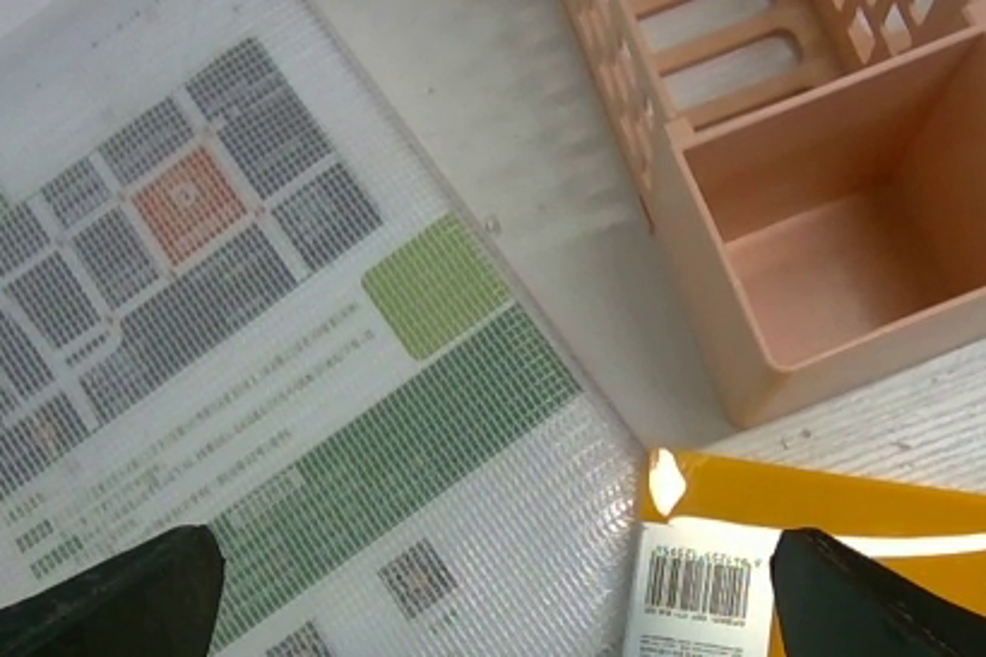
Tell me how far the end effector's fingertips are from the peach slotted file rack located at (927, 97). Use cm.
about 18.6 centimeters
